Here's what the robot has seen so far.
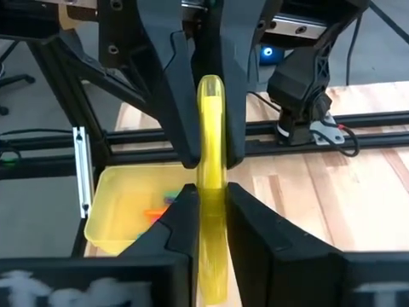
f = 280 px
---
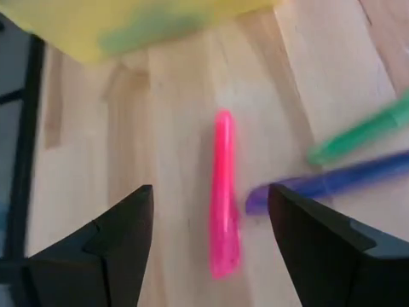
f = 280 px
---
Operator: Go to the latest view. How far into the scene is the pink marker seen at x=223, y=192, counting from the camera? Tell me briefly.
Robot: I'd estimate 14.8 cm.
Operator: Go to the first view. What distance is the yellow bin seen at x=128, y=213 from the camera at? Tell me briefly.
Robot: About 45.5 cm from the camera.
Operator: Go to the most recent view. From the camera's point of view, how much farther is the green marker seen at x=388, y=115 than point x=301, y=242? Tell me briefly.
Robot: 5.2 cm more distance.
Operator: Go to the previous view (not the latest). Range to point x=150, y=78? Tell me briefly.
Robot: It's 11.1 cm away.
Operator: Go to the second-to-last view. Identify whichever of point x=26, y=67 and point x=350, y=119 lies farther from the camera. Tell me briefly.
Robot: Point x=26, y=67 sits farther back.
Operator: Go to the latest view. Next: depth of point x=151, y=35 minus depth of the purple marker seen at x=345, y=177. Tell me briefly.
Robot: Around 5.7 cm deeper.
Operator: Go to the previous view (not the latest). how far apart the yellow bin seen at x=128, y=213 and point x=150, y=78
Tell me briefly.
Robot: About 38.3 cm apart.
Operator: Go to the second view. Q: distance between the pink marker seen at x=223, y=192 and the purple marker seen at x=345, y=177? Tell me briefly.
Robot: Best guess: 5.9 cm.
